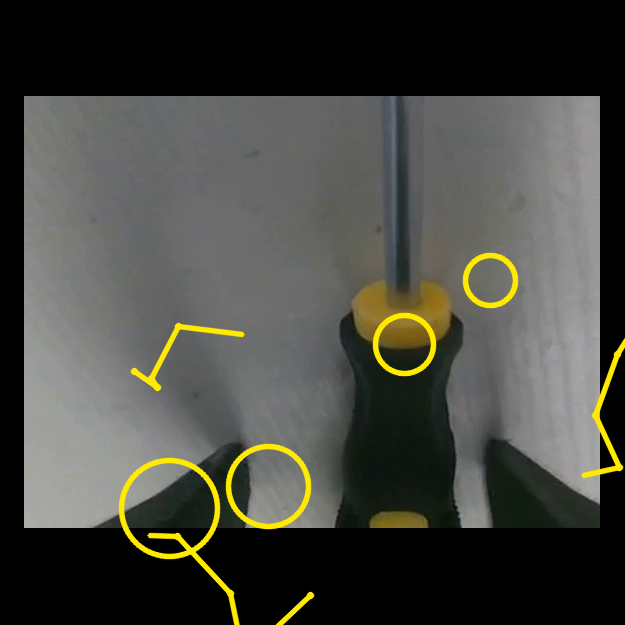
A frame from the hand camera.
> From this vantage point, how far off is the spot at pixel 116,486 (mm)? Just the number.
161
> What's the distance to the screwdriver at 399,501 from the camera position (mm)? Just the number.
128
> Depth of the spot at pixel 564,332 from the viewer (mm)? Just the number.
126
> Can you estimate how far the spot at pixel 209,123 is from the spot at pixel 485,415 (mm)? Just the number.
82
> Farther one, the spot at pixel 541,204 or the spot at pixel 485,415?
spot at pixel 485,415
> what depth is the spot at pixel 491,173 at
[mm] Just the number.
109
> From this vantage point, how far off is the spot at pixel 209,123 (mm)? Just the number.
108
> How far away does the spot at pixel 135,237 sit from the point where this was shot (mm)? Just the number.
121
